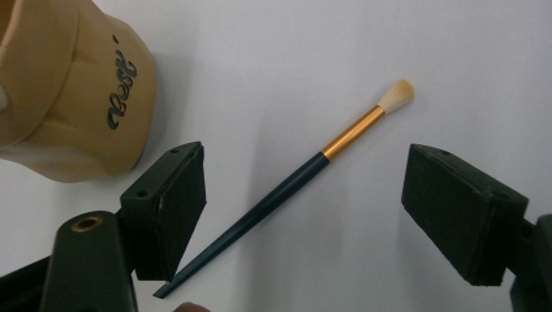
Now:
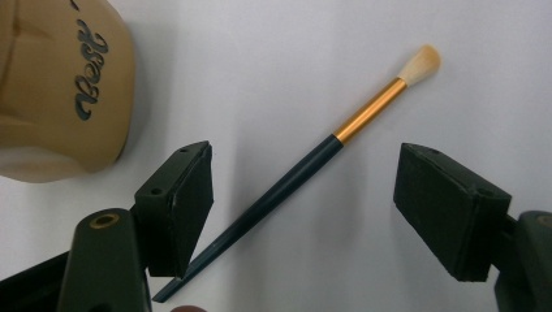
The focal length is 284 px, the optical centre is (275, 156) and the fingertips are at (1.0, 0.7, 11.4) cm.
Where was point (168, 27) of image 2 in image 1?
[186, 59]
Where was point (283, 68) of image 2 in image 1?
[280, 94]
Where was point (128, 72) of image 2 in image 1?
[150, 92]
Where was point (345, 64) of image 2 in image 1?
[333, 92]
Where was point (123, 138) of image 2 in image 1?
[140, 149]
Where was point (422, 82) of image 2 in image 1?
[398, 110]
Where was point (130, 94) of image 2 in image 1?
[151, 111]
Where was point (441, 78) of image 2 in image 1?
[416, 107]
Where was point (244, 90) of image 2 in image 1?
[246, 112]
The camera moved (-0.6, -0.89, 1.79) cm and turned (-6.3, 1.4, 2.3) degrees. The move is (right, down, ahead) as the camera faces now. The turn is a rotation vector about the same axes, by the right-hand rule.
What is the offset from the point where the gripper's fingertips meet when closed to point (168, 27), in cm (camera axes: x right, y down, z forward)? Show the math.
In image 1: (186, 59)
Lens distortion: small
Without the rotation = (186, 59) rotated by (6.3, -1.4, -2.3) degrees = (169, 26)
Shift in x = 169 - 168 = 1 px, too small to triangulate
Depth by eye ≈ 13.2 cm
Right of the camera = (x - centre x) * depth / focal length = (168 - 275) * 13.2 / 284 = -5.0 cm
Down from the camera = (y - centre y) * depth / focal length = (27 - 156) * 13.2 / 284 = -6.0 cm
Offset = (right, down, depth) - fingertips = (-5.0, -6.0, 13.2) - (1.0, 0.7, 11.4) = (-6.0, -6.7, 1.8) cm
Would closing now pinch that exact spot? no
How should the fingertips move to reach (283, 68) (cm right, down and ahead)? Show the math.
In image 1: (280, 94)
Lens distortion: small
Without the rotation = (280, 94) rotated by (6.3, -1.4, -2.3) degrees = (270, 60)
Shift in x = 270 - 283 = -13 px
Pixels from centre = 270 - 275 = -5 px
Depth = (focal length * move right - pixels from centre * move ahead) / shift = (284 * (-0.6) - (-5) * 1.79) / (-13) = (-170.4 - (-8.95)) / (-13) = -161.45 / (-13) = 12.4 cm
Right of the camera = (x - centre x) * depth / focal length = (283 - 275) * 12.4 / 284 = 0.3 cm
Down from the camera = (y - centre y) * depth / focal length = (68 - 156) * 12.4 / 284 = -3.8 cm
Offset = (right, down, depth) - fingertips = (0.3, -3.8, 12.4) - (1.0, 0.7, 11.4) = (-0.7, -4.5, 1.0) cm
Would closing now pinch that exact spot? no
